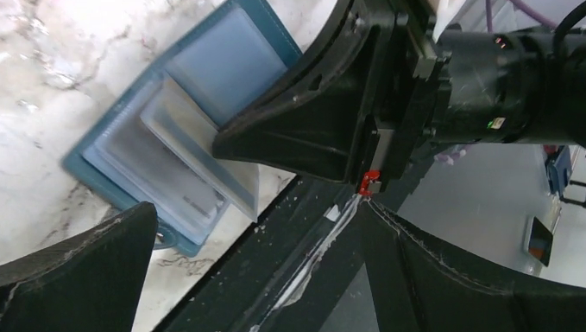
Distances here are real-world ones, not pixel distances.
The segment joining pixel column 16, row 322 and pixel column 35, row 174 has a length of 6 in.
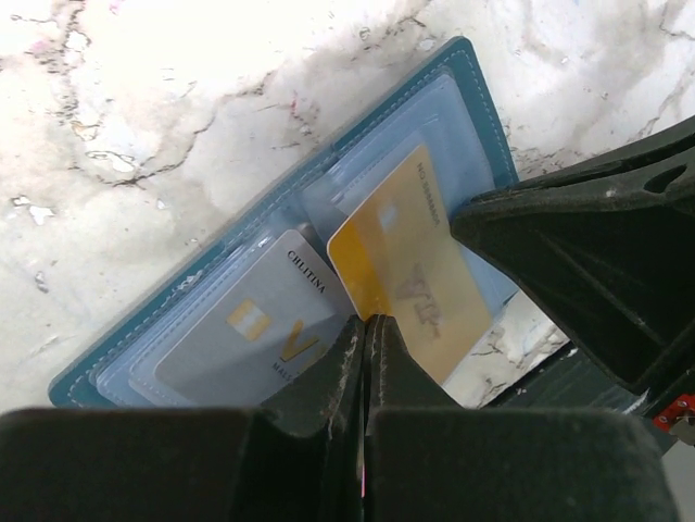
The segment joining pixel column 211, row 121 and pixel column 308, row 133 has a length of 1 in.
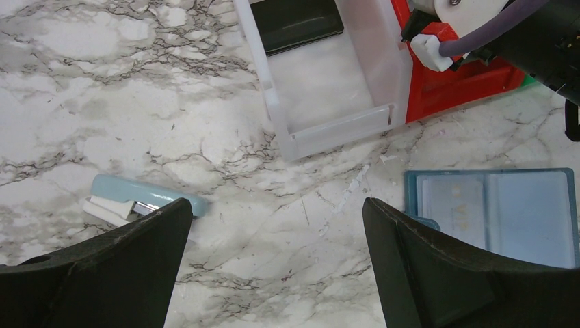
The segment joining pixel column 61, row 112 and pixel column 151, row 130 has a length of 4 in.
